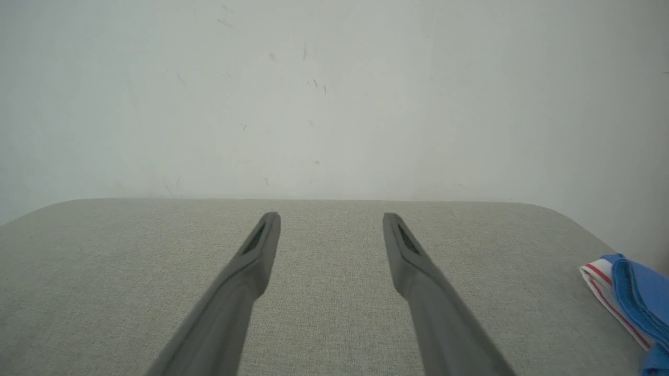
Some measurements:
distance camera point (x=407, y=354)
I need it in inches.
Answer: 8.3
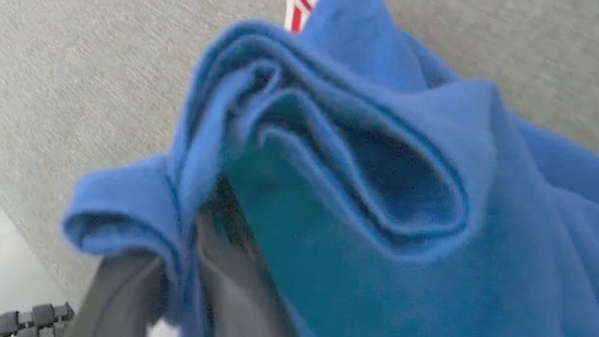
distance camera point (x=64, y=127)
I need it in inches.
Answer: 10.4
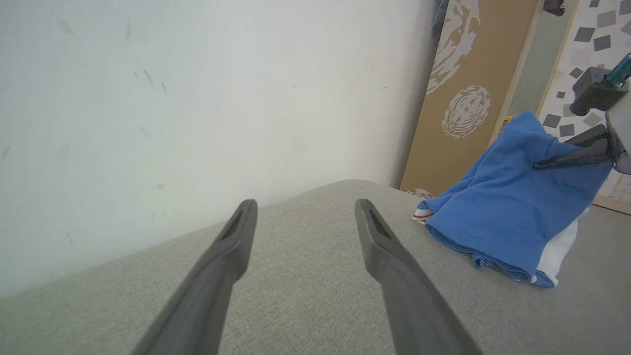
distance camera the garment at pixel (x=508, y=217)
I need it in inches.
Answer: 12.7
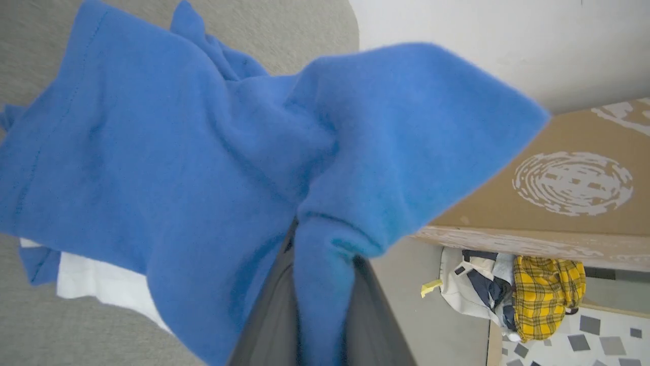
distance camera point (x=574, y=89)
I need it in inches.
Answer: 19.3
